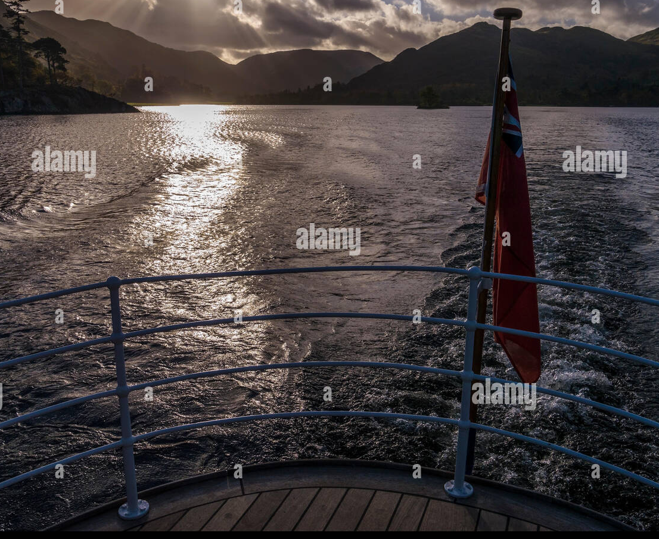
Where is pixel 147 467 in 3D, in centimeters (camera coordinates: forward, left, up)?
(783, 261, -283)

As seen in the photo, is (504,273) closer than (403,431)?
Yes

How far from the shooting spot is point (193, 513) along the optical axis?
11.6 ft

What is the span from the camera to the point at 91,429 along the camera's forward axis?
28.6 ft

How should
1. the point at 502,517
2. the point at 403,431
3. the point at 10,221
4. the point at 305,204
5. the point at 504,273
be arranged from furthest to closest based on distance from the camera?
the point at 305,204
the point at 10,221
the point at 403,431
the point at 504,273
the point at 502,517

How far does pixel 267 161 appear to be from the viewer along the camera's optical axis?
4090 centimetres

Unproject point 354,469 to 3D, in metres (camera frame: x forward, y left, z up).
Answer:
(4.00, -0.18, -1.46)

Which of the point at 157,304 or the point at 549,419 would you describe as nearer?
the point at 549,419

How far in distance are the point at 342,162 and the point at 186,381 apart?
32.6 meters

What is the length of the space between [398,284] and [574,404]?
6.42 meters

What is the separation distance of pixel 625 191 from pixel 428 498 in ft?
97.2

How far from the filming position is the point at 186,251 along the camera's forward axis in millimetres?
18845

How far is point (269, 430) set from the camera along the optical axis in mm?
8664

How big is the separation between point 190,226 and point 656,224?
18.7m

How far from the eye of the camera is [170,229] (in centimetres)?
2179

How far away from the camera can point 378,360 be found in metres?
10.7

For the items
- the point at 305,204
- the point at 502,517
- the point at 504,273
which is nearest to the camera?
the point at 502,517

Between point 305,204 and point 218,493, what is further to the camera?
point 305,204

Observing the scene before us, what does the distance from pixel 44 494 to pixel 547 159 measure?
139 ft

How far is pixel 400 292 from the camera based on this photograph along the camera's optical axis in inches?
564

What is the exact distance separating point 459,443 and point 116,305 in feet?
7.59

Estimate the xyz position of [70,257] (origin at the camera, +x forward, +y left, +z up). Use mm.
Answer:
(17604, 8381, 386)

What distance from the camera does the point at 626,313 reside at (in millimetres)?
12684
